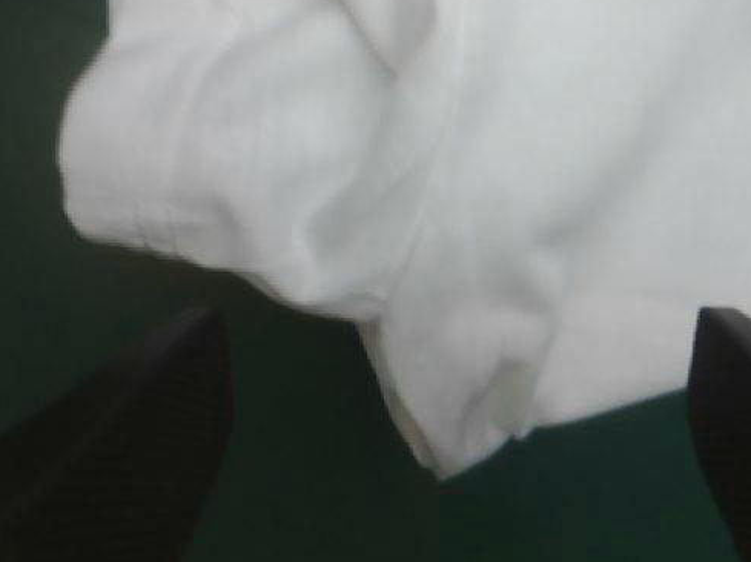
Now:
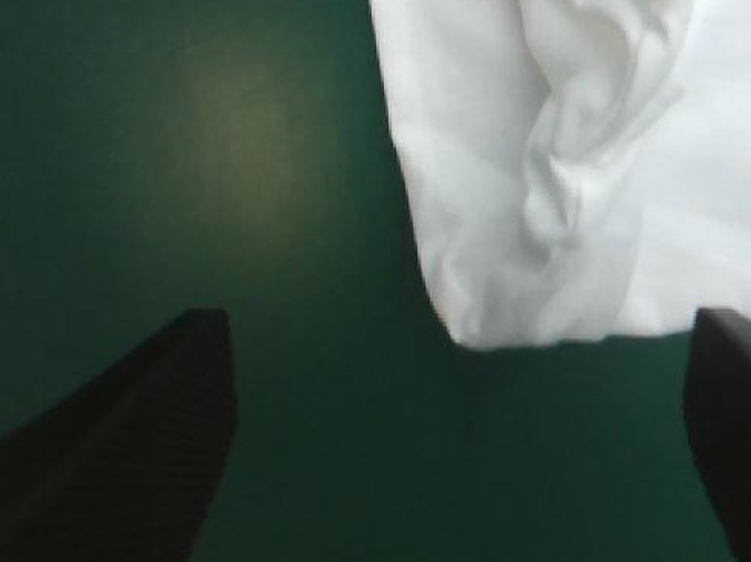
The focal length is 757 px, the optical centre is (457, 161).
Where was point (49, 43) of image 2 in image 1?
out of view
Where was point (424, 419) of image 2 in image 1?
[307, 517]
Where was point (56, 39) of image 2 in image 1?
out of view
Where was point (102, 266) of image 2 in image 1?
out of view
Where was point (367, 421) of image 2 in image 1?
[248, 528]
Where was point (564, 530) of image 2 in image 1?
out of view
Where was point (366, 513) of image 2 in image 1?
out of view
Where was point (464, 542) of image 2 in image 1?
out of view
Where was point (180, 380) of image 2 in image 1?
on the gripper
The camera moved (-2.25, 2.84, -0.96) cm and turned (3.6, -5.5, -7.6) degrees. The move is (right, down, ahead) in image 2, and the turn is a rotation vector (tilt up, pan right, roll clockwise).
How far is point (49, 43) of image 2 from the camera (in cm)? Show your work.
Match in image 1: out of view, so can't triangulate
Depth ~ 18.7 cm
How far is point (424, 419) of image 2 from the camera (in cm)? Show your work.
Match in image 1: (307, 517)
Lens distortion: small
Without the rotation = (307, 517) rotated by (-3.6, 5.5, 7.6) degrees = (328, 551)
Disparity in y = 551 - 419 = 132 px
Pixels from centre = 551 - 161 = 390 px
Depth = (focal length * move down - pixels from centre * move ahead) / disparity = (757 * 2.84 - 390 * (-0.96)) / 132 = (2149.88 - (-374.4)) / 132 = 2524.28 / 132 = 19.1 cm
